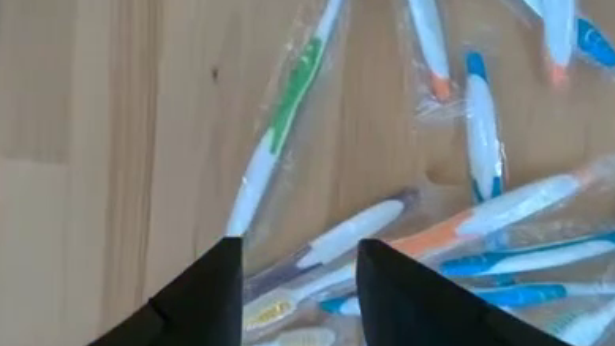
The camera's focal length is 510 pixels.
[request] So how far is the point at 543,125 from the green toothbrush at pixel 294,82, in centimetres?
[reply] 12.4 cm.
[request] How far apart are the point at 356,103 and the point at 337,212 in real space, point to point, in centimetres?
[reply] 5.6 cm.
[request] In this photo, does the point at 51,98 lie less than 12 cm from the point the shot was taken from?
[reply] No.
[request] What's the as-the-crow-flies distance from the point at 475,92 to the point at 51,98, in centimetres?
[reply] 21.6 cm.
